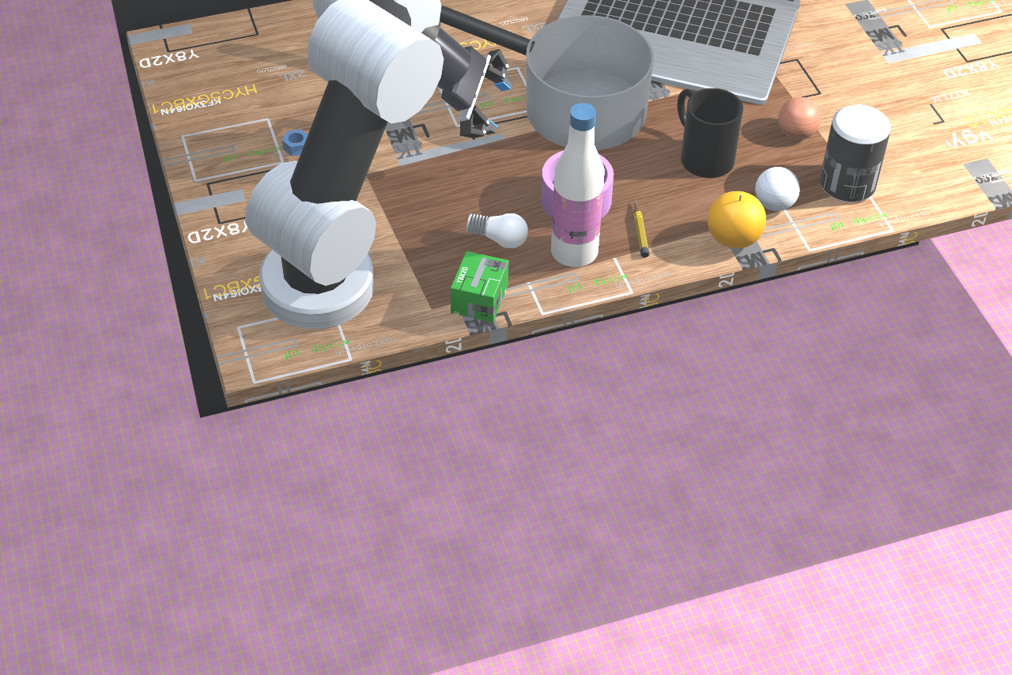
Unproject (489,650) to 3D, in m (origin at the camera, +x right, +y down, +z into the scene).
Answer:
(-0.027, 0.520, 2.702)

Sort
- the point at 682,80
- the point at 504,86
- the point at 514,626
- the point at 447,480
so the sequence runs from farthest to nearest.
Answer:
the point at 447,480 → the point at 514,626 → the point at 682,80 → the point at 504,86

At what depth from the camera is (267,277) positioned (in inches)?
77.93

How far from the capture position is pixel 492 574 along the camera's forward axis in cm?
279.9

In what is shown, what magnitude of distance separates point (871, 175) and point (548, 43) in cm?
47.5

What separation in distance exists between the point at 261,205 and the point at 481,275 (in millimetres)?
277

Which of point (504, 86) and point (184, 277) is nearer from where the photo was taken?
point (504, 86)

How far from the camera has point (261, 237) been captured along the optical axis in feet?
6.317

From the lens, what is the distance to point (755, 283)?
3.248m

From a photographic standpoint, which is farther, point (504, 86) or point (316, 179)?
point (504, 86)

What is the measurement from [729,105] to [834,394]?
1.068 meters

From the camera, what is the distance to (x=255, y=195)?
74.98 inches

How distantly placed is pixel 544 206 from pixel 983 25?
751 mm

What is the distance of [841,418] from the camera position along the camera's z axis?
3030 mm

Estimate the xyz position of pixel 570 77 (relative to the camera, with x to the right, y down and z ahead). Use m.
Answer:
(0.090, -0.364, 2.277)

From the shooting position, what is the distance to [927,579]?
9.193ft

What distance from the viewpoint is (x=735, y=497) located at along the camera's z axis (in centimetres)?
291.0
